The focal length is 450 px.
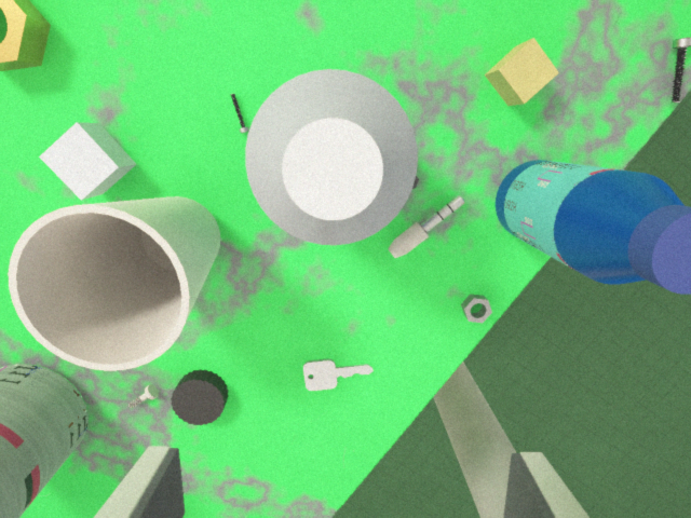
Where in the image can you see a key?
[329, 373]

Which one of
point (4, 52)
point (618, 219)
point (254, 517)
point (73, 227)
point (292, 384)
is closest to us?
point (618, 219)

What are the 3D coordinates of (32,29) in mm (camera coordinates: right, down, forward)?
(-160, -118, 229)

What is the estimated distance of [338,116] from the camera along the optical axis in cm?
14.7

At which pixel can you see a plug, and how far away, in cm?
[419, 231], 26.7 cm

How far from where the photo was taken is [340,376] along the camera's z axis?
30.5 centimetres

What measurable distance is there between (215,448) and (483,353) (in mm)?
903

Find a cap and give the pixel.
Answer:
[200,397]

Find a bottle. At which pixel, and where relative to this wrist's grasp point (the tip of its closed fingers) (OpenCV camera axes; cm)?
(332, 157), offset (-0.4, -8.4, 2.4)

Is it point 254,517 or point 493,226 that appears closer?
point 493,226

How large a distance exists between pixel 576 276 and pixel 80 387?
104.7cm

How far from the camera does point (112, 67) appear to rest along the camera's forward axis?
0.247 metres

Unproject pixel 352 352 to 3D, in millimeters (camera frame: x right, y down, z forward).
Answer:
(5, 63, 300)

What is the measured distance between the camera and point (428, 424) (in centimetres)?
115.3

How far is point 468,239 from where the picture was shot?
0.922 ft

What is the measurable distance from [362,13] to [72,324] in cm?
21.4

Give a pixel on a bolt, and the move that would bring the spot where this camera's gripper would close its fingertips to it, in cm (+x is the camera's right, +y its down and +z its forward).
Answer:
(239, 114), offset (-6.0, -13.6, 14.5)

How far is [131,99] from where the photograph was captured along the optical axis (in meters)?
0.252

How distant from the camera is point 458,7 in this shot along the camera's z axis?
0.804 feet

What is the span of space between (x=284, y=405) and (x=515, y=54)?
0.844ft

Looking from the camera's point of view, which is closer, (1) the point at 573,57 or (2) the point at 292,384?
(1) the point at 573,57

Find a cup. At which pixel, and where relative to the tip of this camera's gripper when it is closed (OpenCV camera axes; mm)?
(112, 277), offset (-123, -44, 128)

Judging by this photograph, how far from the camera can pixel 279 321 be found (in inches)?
11.49
